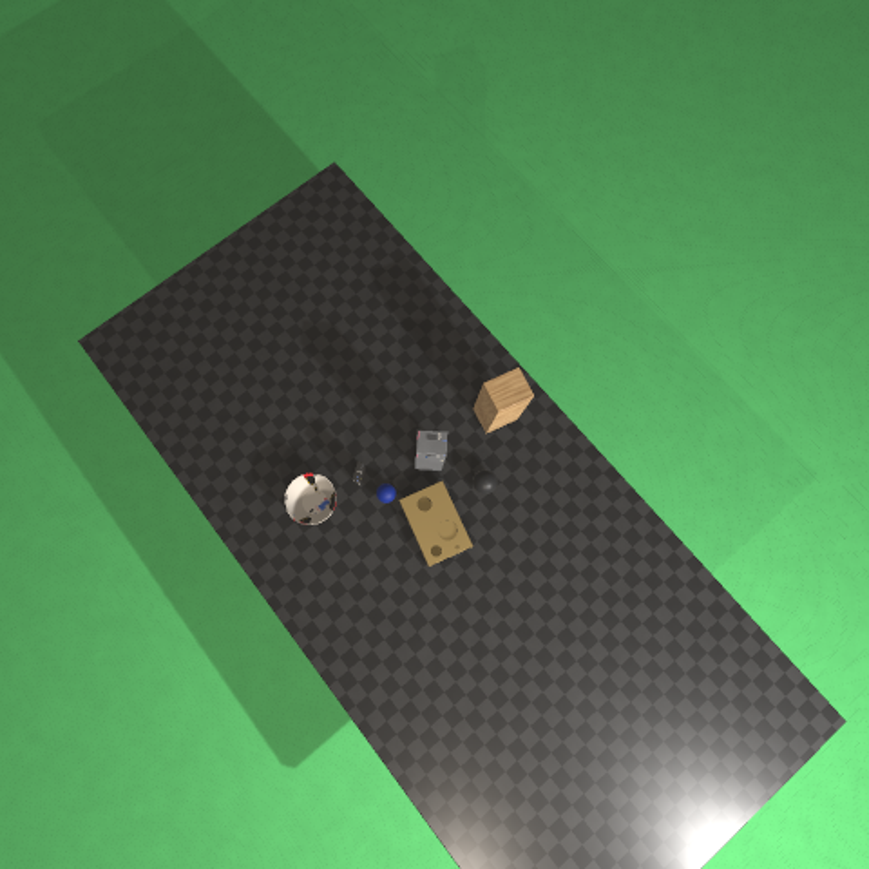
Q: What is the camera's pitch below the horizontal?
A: 77°
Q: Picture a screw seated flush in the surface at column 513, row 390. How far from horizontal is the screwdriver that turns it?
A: 90°
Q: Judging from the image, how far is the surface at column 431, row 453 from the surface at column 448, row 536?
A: 20.3 cm
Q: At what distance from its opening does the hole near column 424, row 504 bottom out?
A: 1.7 cm
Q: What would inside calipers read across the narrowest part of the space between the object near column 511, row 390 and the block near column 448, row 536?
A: 14.2 cm
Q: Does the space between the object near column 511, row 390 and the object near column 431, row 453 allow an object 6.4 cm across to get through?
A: yes
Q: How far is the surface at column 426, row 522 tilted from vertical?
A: 90°
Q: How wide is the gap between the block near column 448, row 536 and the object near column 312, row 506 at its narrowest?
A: 12.6 cm
